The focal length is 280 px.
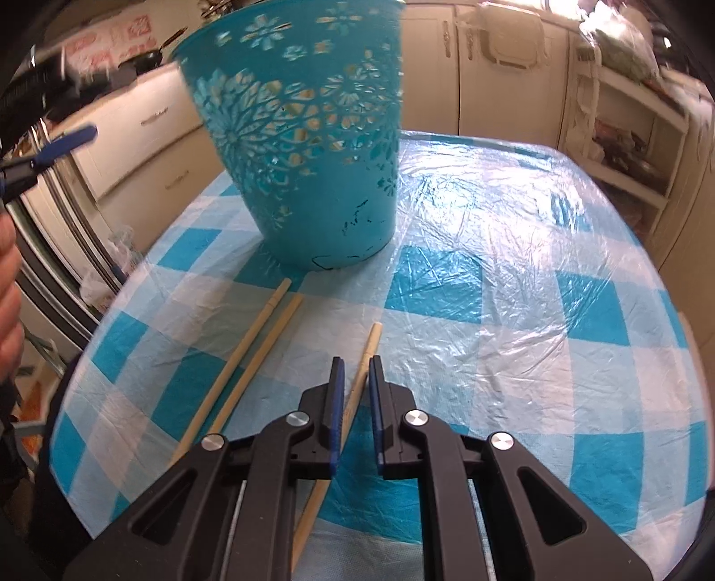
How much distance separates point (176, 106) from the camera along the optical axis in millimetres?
749

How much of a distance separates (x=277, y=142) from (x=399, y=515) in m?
0.166

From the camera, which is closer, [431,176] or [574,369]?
[574,369]

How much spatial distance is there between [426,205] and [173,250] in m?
0.239

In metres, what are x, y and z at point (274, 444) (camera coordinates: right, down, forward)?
(-0.023, 0.040, 0.066)

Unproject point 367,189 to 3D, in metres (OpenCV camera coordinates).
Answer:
(0.006, -0.059, 0.140)

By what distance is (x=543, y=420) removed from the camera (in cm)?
9.7

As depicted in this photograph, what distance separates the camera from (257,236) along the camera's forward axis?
21.4 cm

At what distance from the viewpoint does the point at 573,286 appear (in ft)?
0.461

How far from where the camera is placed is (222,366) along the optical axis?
139 mm

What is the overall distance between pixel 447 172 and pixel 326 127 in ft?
0.595

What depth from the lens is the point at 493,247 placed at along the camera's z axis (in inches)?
6.77

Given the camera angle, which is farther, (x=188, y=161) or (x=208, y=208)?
(x=188, y=161)

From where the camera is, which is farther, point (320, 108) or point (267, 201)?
point (267, 201)

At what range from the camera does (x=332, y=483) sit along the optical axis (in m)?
0.096

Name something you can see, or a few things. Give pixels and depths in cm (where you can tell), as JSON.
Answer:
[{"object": "teal cut-out basket", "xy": [309, 148], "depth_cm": 10.9}, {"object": "blue-and-white checked tablecloth", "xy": [514, 313], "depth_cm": 13.7}, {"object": "single chopstick", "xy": [364, 358]}]

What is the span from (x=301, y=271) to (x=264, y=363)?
0.222 ft

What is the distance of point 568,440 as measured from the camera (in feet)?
0.282
